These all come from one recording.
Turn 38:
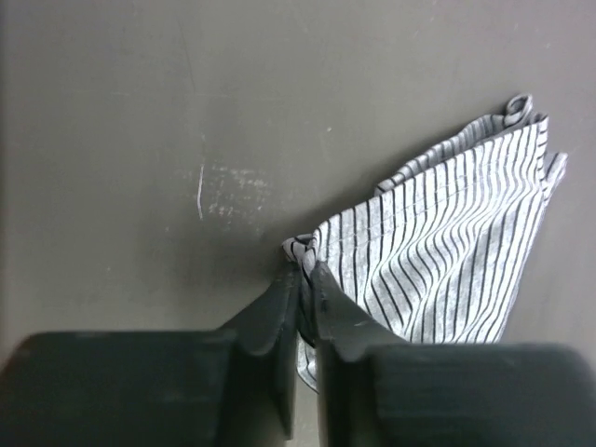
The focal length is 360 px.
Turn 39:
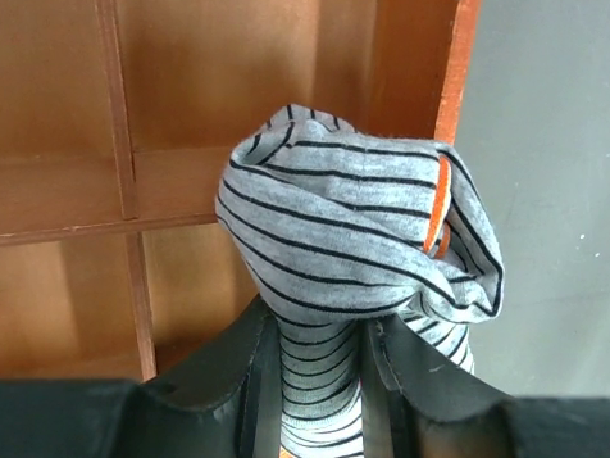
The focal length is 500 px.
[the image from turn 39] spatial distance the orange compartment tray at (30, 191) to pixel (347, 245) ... 0.088 metres
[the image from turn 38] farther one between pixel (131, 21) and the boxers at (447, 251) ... the boxers at (447, 251)
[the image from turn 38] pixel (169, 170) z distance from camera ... 0.121 metres
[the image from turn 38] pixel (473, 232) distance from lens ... 0.194 metres
